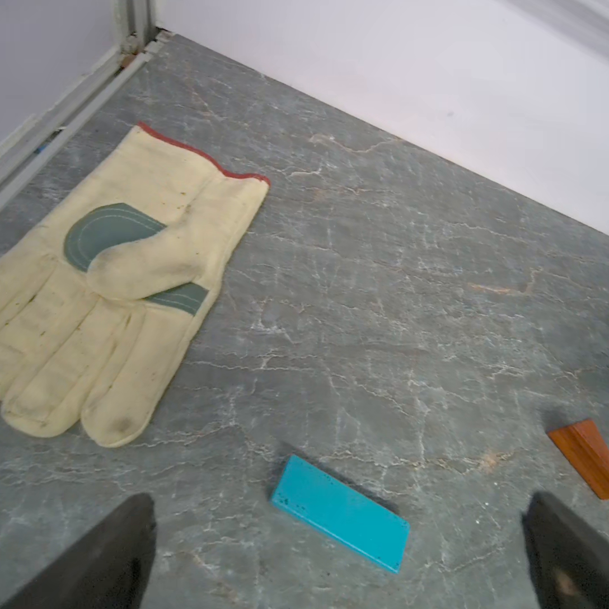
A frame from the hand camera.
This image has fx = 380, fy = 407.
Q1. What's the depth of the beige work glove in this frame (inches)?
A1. 10.3 in

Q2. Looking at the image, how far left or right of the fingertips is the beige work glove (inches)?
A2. 6.4 in left

